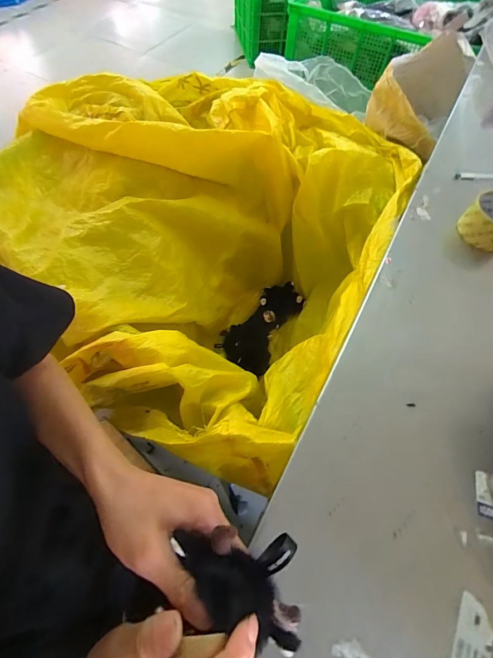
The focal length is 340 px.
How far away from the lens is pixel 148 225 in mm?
756

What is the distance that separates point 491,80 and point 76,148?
1.118 m

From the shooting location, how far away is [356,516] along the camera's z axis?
39.9 centimetres

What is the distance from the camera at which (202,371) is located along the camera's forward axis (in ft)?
1.942

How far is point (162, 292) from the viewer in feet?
2.420

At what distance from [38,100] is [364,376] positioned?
109.6cm

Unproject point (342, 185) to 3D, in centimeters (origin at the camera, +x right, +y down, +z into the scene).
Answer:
(23.2, -35.5, 78.2)

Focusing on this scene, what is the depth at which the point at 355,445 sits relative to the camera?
436mm

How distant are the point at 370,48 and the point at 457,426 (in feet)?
5.522

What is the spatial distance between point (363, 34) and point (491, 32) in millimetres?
746

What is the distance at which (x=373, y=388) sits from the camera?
0.467 m

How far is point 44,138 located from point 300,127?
73.6 centimetres

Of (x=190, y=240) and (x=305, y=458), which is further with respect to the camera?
(x=190, y=240)

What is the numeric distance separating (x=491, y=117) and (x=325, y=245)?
491 millimetres

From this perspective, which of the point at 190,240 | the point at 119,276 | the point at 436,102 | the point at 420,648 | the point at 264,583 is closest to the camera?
the point at 264,583

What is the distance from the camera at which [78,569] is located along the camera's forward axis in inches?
17.02

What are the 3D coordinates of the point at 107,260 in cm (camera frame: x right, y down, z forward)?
(-30.7, -15.8, 72.1)

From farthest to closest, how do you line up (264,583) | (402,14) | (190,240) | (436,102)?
(402,14) > (436,102) > (190,240) > (264,583)

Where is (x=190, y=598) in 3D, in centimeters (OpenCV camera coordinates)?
(-3.9, 17.8, 25.9)

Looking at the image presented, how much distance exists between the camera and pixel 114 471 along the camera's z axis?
30.1 cm

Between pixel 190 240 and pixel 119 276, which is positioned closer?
pixel 119 276

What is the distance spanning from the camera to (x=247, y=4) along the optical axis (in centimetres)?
171.1

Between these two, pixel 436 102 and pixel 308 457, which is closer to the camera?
pixel 308 457
